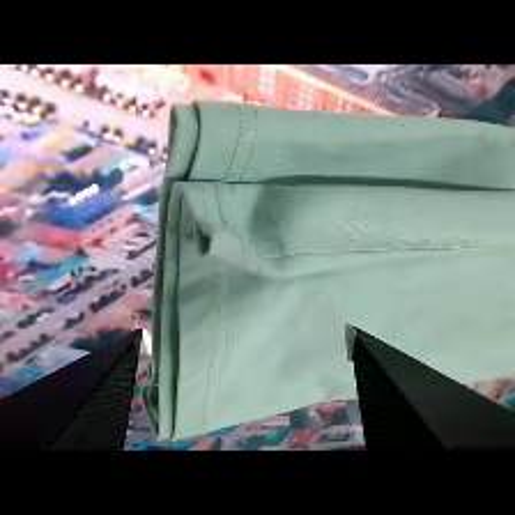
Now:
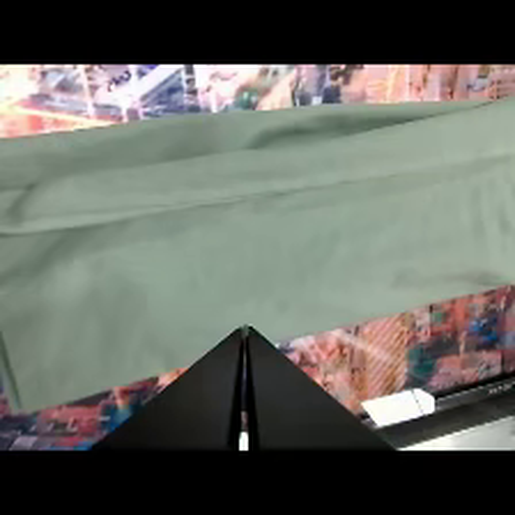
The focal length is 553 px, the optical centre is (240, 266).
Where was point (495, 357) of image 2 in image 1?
out of view
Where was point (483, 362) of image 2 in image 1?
out of view
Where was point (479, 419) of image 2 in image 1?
out of view
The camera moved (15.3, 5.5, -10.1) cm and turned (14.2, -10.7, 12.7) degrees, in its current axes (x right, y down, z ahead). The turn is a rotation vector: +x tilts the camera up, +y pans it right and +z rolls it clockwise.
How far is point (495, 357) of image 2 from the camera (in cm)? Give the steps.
Match in image 1: out of view, so can't triangulate
Depth ≈ 41.3 cm
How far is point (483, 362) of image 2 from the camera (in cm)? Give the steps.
Match in image 1: out of view, so can't triangulate
Depth ≈ 41.2 cm
